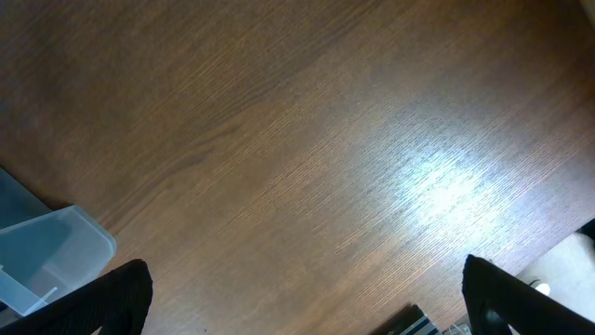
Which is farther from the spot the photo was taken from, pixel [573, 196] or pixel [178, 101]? Looks like pixel [573, 196].
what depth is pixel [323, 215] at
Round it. Around 36 centimeters.
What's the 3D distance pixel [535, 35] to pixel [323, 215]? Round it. Around 31 centimeters, point to point.
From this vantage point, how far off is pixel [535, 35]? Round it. Roughly 33 centimeters from the viewpoint.
